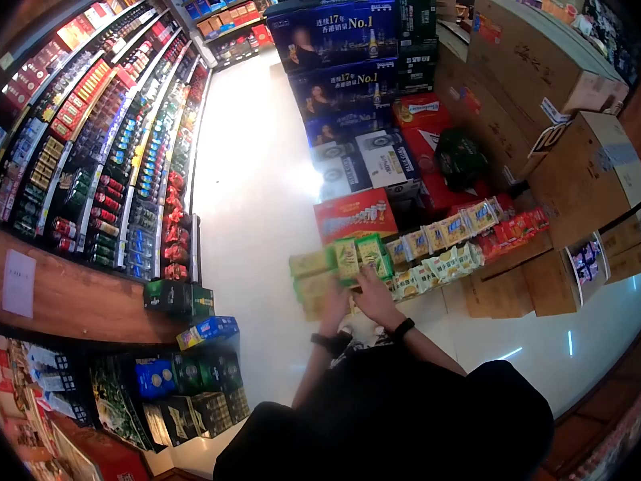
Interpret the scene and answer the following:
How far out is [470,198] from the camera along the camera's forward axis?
82.7 cm

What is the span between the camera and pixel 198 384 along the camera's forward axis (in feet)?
4.04

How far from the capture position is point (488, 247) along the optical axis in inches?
25.11

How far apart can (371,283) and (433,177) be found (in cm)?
57.8

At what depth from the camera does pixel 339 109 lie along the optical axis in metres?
0.82

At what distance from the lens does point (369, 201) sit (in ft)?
2.90

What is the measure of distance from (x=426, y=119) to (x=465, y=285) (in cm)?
102.1

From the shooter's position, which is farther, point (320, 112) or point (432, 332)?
point (432, 332)

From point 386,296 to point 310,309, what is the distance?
0.27 metres

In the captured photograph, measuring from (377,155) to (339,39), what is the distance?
1.605ft

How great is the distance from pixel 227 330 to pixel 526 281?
1748 millimetres

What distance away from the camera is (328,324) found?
523 millimetres

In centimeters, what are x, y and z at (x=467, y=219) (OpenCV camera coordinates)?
(41.6, -5.7, 60.8)

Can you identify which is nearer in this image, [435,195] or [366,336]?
[435,195]

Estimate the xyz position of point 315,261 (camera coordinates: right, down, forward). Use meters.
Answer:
(-0.015, 0.062, 0.719)

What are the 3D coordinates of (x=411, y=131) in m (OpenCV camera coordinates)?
(0.406, -0.483, 0.961)

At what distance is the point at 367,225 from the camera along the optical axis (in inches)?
34.14

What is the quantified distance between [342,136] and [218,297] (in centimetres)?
153.1

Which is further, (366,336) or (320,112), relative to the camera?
(366,336)

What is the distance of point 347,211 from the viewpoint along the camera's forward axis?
878mm

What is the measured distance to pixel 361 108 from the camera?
2.704 ft
